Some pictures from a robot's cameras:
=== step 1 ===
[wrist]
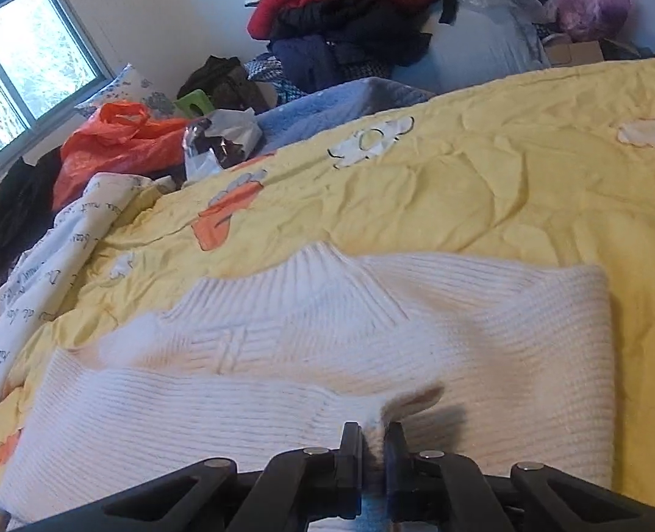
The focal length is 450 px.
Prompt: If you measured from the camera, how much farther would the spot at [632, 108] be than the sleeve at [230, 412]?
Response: 8.5 cm

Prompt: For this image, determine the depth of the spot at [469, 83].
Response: 144.3 cm

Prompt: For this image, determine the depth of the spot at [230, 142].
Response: 78.4 cm

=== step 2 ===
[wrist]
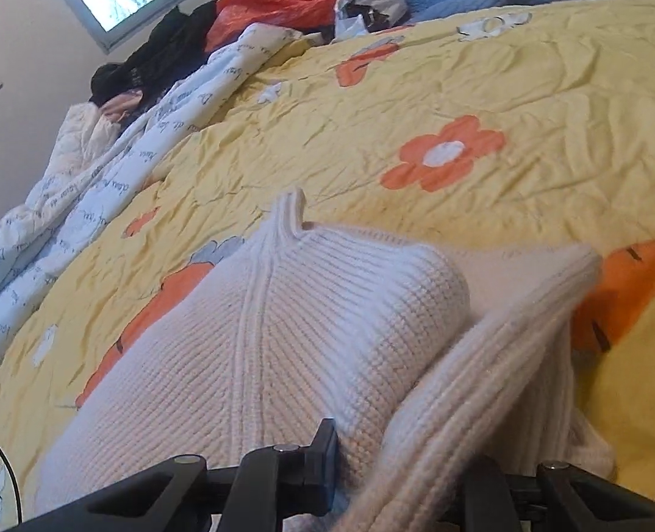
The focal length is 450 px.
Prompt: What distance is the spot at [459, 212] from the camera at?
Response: 28.7 cm

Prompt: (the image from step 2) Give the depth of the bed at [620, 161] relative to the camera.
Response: 24.2 cm

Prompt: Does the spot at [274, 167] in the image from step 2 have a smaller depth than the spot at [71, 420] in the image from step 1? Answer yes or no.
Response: no

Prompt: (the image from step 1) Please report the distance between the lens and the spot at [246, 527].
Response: 6.3 cm

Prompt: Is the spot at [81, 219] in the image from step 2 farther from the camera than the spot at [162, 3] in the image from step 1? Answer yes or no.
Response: no

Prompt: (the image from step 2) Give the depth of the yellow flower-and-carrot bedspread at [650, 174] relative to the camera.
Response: 22.1 cm

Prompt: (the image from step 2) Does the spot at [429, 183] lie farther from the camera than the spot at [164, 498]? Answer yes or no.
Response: yes

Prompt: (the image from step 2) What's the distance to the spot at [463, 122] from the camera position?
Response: 36.5 cm

